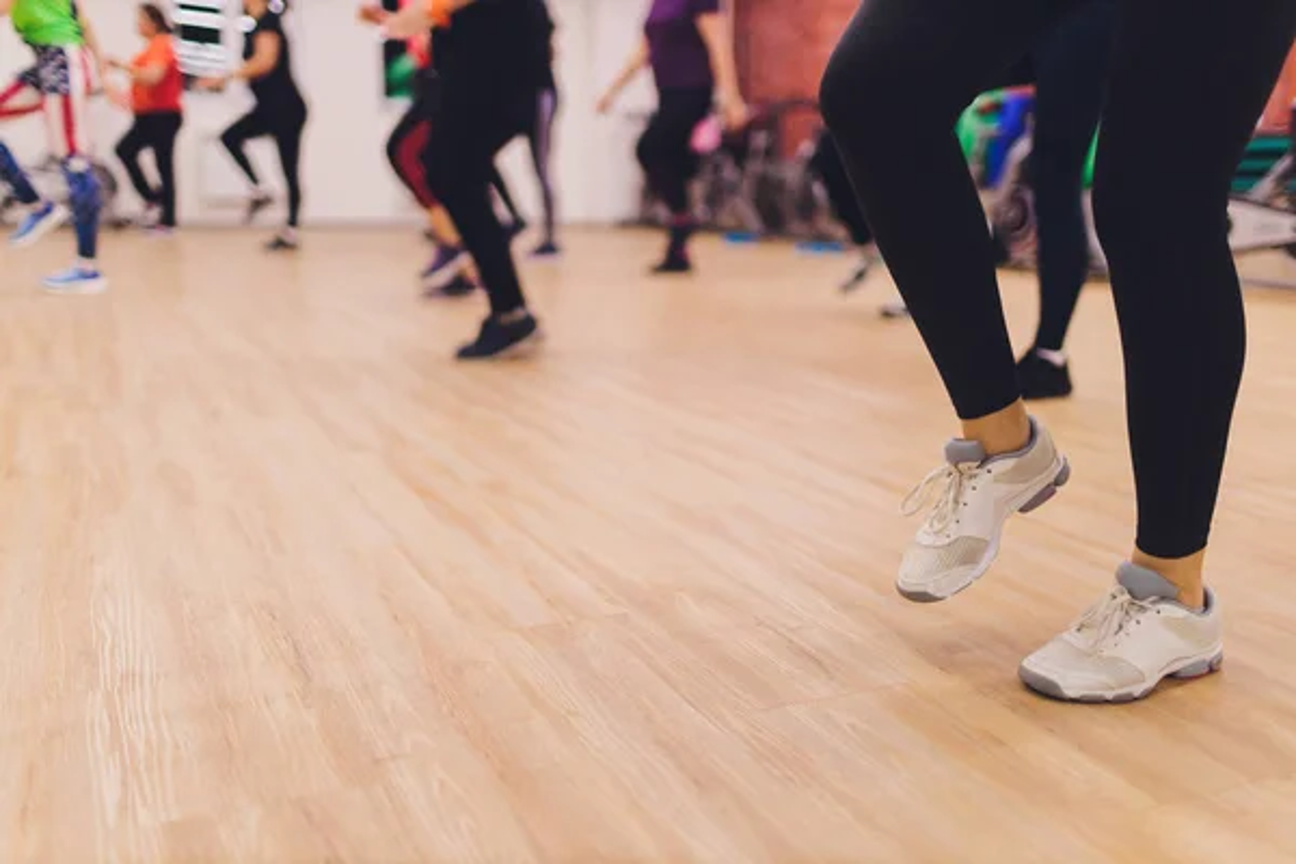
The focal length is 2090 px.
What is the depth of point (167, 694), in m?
2.43
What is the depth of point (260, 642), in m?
2.57
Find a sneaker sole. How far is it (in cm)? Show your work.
Location: (1128, 692)
Edges: (1027, 685), (1223, 664)
Apparent span = √((1223 - 1027)² + (685 - 664)²) = 197 px
Actual span ≈ 23.3 cm
Distance from the camera = focal length · actual span / apparent span = 2090 · 23.3 / 197 = 247.2 cm
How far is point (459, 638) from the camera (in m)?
2.59
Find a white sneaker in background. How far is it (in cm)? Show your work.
Location: (1128, 644)
Edges: (1022, 681), (1219, 612)
Apparent span = √((1219 - 1022)² + (681 - 612)²) = 209 px
Actual span ≈ 24.2 cm
Distance from the camera = focal length · actual span / apparent span = 2090 · 24.2 / 209 = 242.0 cm
